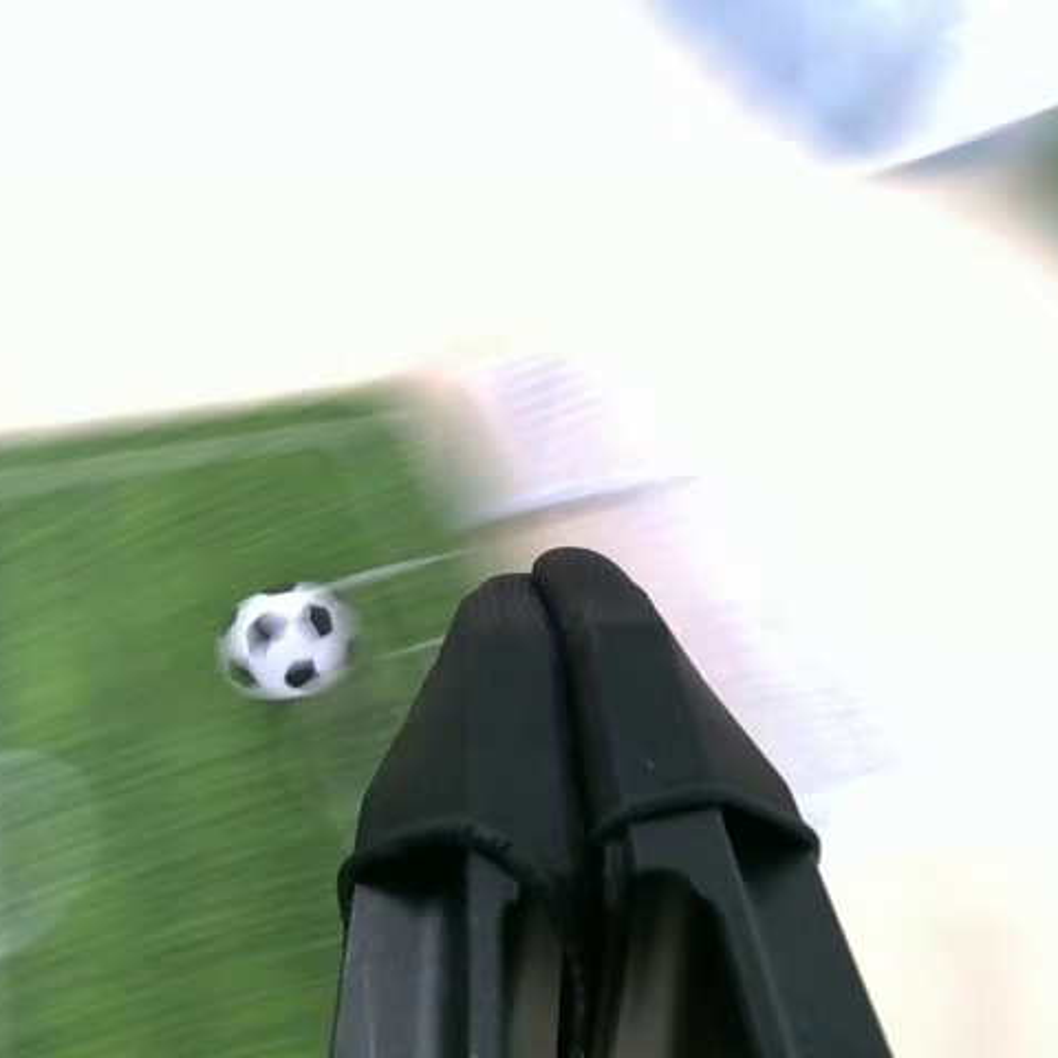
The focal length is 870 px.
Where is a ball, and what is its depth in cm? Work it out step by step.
Position in the image: (285, 644)
Opposite edges: (219, 652), (354, 633)
Apparent size = √((354 - 219)² + (652 - 633)²) = 136 px
Physical size ≈ 3.0 cm
Distance from the camera = focal length × physical size / apparent size = 870 × 3.0 / 136 = 19.2 cm
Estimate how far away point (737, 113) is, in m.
0.439
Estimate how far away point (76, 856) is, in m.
0.163
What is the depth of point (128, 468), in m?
0.227
